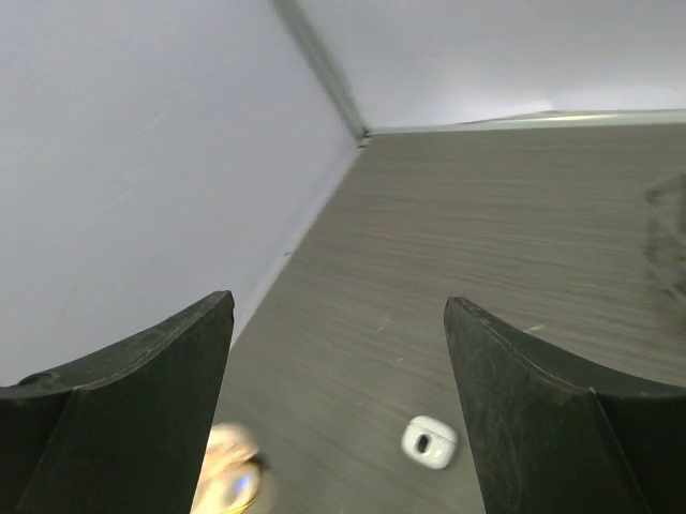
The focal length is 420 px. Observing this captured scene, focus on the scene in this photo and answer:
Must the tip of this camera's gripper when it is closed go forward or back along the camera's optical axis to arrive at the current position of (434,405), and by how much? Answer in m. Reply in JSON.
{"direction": "forward", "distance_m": 0.316}

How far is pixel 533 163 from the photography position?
0.608m

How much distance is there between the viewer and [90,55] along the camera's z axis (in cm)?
53.0

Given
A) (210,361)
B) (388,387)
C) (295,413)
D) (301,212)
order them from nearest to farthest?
(210,361) < (388,387) < (295,413) < (301,212)

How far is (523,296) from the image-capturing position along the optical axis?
0.492 meters

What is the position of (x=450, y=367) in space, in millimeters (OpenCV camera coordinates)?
(122, 129, 483)

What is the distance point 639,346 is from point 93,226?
0.662m

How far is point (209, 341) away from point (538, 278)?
46.0 cm

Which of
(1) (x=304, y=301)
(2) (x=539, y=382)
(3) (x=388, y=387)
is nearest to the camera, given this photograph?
(2) (x=539, y=382)

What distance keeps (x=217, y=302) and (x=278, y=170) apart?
669mm

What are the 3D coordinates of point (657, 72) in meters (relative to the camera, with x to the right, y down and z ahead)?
(0.401, -0.236, 0.532)

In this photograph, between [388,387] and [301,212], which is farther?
[301,212]

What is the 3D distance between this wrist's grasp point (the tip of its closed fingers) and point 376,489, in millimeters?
373

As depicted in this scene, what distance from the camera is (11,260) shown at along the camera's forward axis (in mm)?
507

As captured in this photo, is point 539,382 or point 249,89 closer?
point 539,382

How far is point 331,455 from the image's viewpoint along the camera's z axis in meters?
0.487

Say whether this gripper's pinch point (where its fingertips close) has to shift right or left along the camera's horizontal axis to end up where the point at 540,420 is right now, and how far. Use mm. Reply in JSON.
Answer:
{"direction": "right", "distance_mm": 39}

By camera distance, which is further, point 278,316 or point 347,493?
point 278,316

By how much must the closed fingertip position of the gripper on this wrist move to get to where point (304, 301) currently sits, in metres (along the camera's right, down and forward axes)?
(-0.060, 0.053, 0.511)

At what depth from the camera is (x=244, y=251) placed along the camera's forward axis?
75.1cm

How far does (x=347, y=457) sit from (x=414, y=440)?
0.092m

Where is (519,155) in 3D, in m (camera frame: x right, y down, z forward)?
(0.263, -0.152, 0.629)

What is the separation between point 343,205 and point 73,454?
709 mm

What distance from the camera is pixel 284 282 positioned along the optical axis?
2.339 feet

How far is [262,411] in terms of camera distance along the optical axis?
57.3cm

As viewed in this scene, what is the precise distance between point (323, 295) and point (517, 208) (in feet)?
1.009

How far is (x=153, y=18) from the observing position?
575 millimetres
